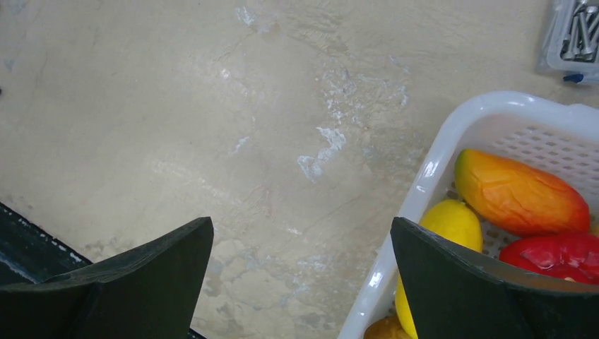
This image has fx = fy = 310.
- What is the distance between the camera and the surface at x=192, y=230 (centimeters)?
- It's roughly 12 cm from the lens.
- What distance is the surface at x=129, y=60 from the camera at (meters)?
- It's roughly 0.36 m from the lens.
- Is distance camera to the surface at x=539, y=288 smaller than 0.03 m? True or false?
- false
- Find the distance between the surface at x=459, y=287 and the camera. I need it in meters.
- Roughly 0.08 m from the viewpoint.
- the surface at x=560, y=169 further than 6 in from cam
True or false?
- true
